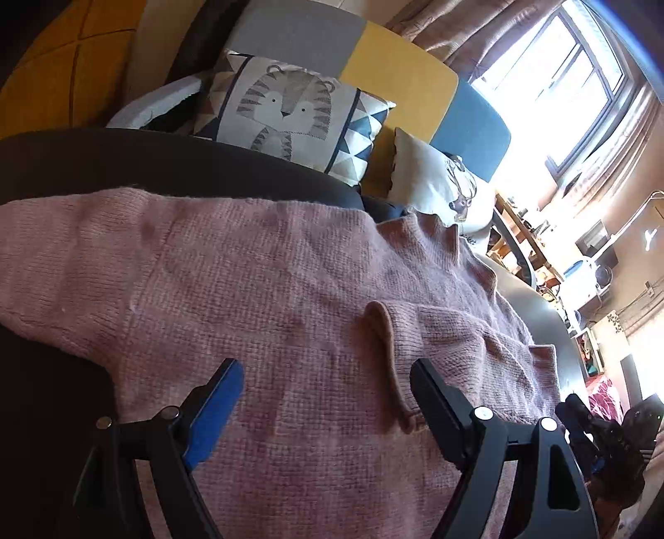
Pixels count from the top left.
Can you tell if the dark round table at pixel <124, 161> is closer to the camera than point <270, 133>? yes
Work out how far the tiger pillow at pixel <286, 111> is from the camera's viewpoint. 51.1 cm
Which of point <295, 132> and point <315, 481> is at the front, depth-wise? point <315, 481>
Which of point <345, 500> and point <316, 104> is at the front, depth-wise? point <345, 500>
Is point <433, 355> out past 14 cm from the camera? yes
Range to point <310, 469>? 10.5 cm
Give the 3D distance separating the tiger pillow at pixel <286, 111> and the dark round table at pixel <124, 161>. 45.8 cm
